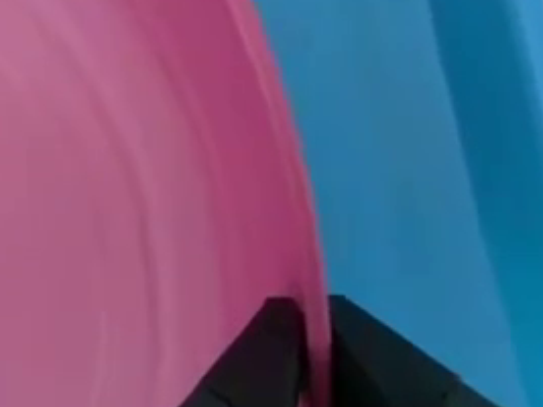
From where the picture was taken, the spot at pixel (454, 383) is about 8cm away.
The z-distance from the camera to the spot at pixel (489, 133) is 18cm.
Between the spot at pixel (379, 210) and the spot at pixel (41, 5), the one lying at greater depth is the spot at pixel (379, 210).
The spot at pixel (356, 96) appears at a camera distance of 19cm.
Along the camera's viewing axis, the spot at pixel (409, 96) is 19cm out.
The camera is separated from the spot at pixel (240, 401) by 7cm.
The real-world distance between the spot at pixel (489, 133) and the spot at pixel (454, 383) is approximately 12cm.
